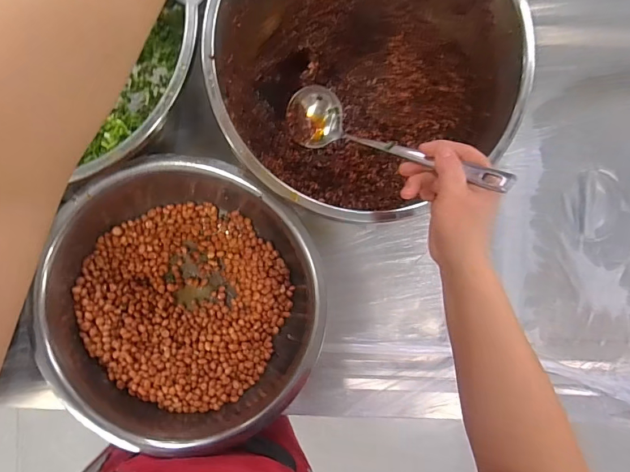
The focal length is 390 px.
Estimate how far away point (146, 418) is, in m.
0.46
